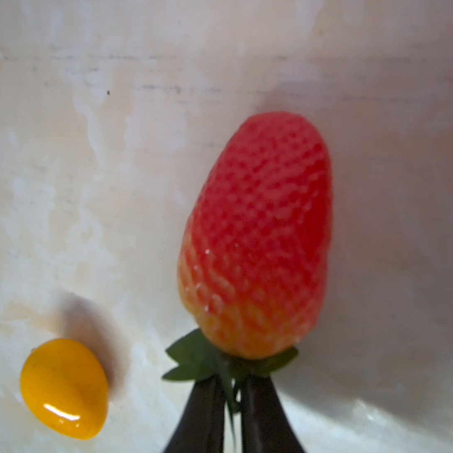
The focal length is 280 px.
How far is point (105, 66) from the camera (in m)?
0.109
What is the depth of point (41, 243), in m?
0.127
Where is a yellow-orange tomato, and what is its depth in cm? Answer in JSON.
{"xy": [61, 381], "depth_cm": 10.3}
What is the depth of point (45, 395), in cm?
10.3
